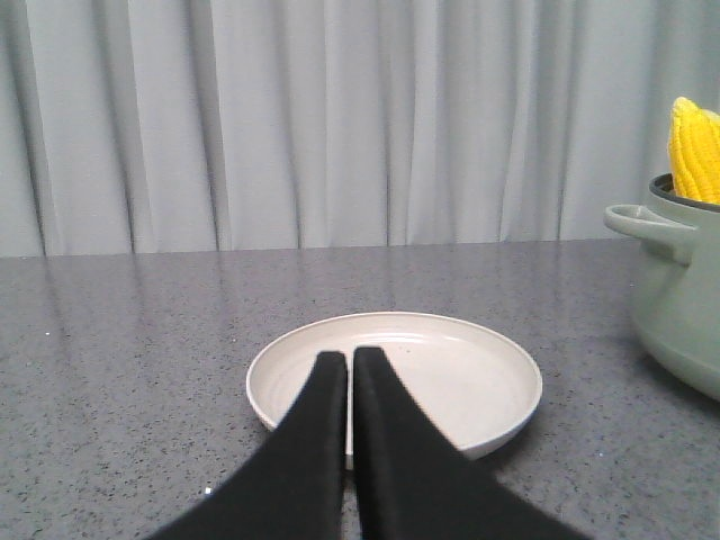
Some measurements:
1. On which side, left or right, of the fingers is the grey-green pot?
right
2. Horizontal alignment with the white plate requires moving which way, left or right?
right
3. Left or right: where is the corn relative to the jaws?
right
